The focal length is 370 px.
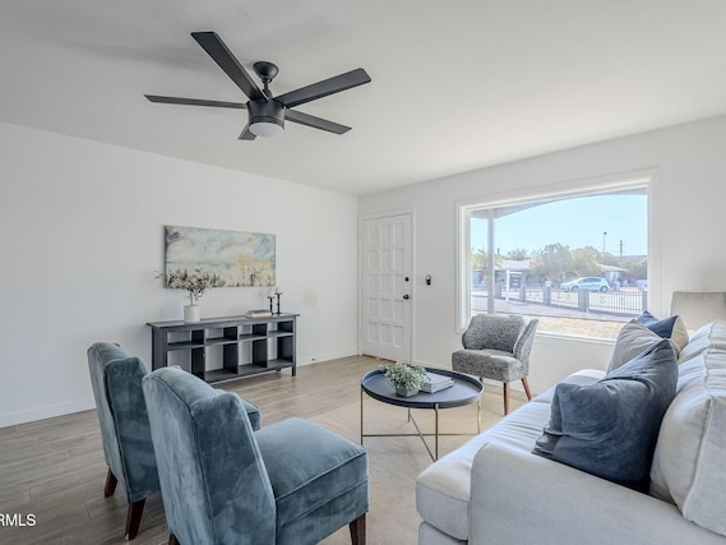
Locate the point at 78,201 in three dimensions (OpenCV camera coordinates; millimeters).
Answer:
(-2581, -648, 3319)

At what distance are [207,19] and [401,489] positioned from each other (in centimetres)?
267

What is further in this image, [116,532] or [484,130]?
[484,130]

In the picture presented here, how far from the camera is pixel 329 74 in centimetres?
228

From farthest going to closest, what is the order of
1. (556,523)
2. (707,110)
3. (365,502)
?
1. (707,110)
2. (365,502)
3. (556,523)

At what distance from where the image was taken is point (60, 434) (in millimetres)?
2830

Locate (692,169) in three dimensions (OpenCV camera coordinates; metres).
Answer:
(2.63, -0.83, 3.08)

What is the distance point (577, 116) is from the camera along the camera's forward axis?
2.94m

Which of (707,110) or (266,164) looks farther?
(266,164)

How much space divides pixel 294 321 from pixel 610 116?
3.65m

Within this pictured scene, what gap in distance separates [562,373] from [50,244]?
489 centimetres

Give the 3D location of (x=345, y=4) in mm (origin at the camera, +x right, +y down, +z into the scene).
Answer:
(-83, -1219, 1702)

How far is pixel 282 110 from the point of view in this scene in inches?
86.9

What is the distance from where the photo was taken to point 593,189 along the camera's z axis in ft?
11.9

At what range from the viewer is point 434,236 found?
478 centimetres

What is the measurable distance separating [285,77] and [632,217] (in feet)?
10.7

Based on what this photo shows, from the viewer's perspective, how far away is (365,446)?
106 inches

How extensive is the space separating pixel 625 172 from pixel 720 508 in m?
3.25

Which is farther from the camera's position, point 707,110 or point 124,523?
point 707,110

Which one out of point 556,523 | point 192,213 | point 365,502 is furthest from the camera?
point 192,213

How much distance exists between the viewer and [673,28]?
190 centimetres

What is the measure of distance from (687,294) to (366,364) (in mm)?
3418

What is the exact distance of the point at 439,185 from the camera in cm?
473
